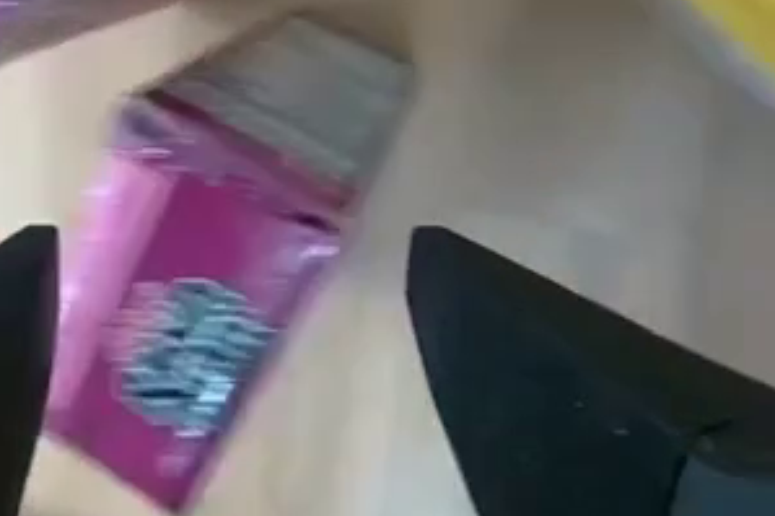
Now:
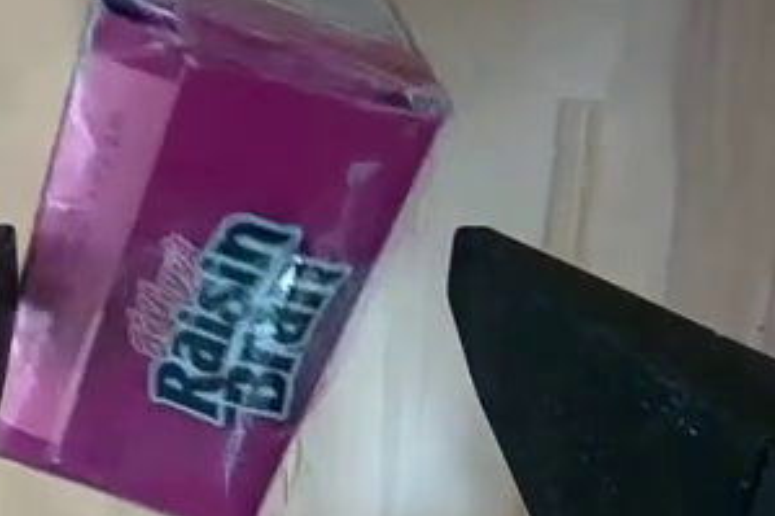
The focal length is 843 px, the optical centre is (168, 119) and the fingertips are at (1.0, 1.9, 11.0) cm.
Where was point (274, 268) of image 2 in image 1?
[219, 325]
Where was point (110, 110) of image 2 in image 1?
[122, 188]
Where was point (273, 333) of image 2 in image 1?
[209, 366]
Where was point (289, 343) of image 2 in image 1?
[225, 376]
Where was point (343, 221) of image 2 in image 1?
[270, 296]
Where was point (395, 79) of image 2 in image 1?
[320, 206]
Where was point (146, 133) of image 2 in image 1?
[147, 212]
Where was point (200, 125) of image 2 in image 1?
[182, 211]
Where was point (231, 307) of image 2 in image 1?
[181, 341]
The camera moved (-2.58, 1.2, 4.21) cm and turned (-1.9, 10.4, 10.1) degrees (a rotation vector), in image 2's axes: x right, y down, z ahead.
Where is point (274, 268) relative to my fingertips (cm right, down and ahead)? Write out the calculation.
In image 1: (219, 325)
Lens distortion: small
Without the rotation = (219, 325) rotated by (1.9, -10.4, -10.1) degrees = (99, 297)
Parallax in x = 99 − 274 = -175 px
Pixels from centre = 99 − 168 = -69 px
Depth = (focal length × move right − pixels from centre × move ahead) ÷ parallax = (843 × (-2.58) − (-69) × 4.21) ÷ (-175) = (-2174.94 − (-290.49)) ÷ (-175) = -1884.45 ÷ (-175) = 10.8 cm
Right of the camera = (x − centre x) × depth ÷ focal length = (274 − 168) × 10.8 ÷ 843 = 1.4 cm
Down from the camera = (y − centre y) × depth ÷ focal length = (268 − 119) × 10.8 ÷ 843 = 1.9 cm
From the fingertips = (right, down, depth) − fingertips = (1.4, 1.9, 10.8) − (1.0, 1.9, 11.0) = (0.4, 0.0, -0.2) cm
If I closed now, would that point be between the fingertips? yes
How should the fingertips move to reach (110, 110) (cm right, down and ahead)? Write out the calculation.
In image 1: (122, 188)
Lens distortion: small
Without the rotation = (122, 188) rotated by (1.9, -10.4, -10.1) degrees = (-23, 182)
Parallax in x = -23 − 110 = -133 px
Pixels from centre = -23 − 168 = -191 px
Depth = (focal length × move right − pixels from centre × move ahead) ÷ parallax = (843 × (-2.58) − (-191) × 4.21) ÷ (-133) = (-2174.94 − (-804.11)) ÷ (-133) = -1370.83 ÷ (-133) = 10.3 cm
Right of the camera = (x − centre x) × depth ÷ focal length = (110 − 168) × 10.3 ÷ 843 = -0.7 cm
Down from the camera = (y − centre y) × depth ÷ focal length = (110 − 119) × 10.3 ÷ 843 = -0.1 cm
From the fingertips = (right, down, depth) − fingertips = (-0.7, -0.1, 10.3) − (1.0, 1.9, 11.0) = (-1.7, -2.0, -0.7) cm
If I closed now, would that point be between the fingertips? no
